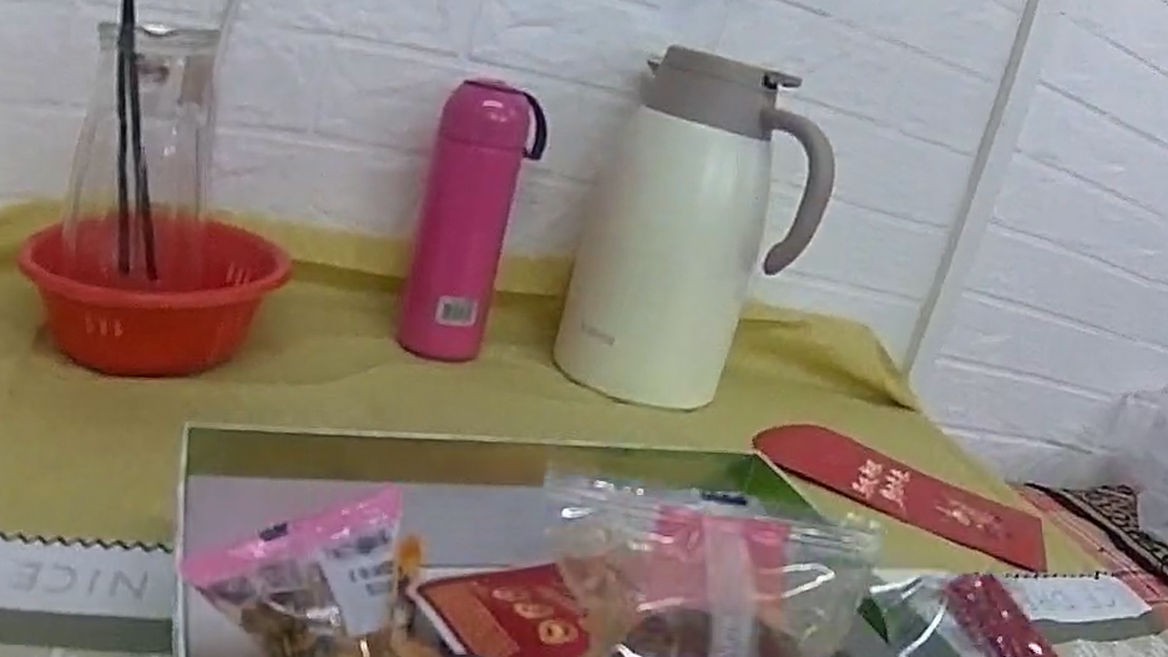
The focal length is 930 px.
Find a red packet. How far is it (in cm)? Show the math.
Pixel: (813, 453)
Edges: (762, 431), (1045, 551)
Size in pixels = √((1045 − 762)² + (551 − 431)²) = 307 px
Physical size ≈ 23.1 cm
Distance from the camera = focal length × physical size / size in pixels = 930 × 23.1 / 307 = 70.0 cm
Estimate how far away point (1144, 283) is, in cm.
99.0
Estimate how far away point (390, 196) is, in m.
0.67
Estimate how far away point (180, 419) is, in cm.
47.0
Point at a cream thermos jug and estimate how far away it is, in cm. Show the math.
Pixel: (674, 227)
Edges: (614, 396), (770, 70)
Size in pixels = √((770 − 614)² + (396 − 70)²) = 361 px
Physical size ≈ 26.2 cm
Distance from the camera = focal length × physical size / size in pixels = 930 × 26.2 / 361 = 67.5 cm
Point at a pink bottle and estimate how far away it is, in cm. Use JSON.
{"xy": [480, 137], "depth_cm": 59.9}
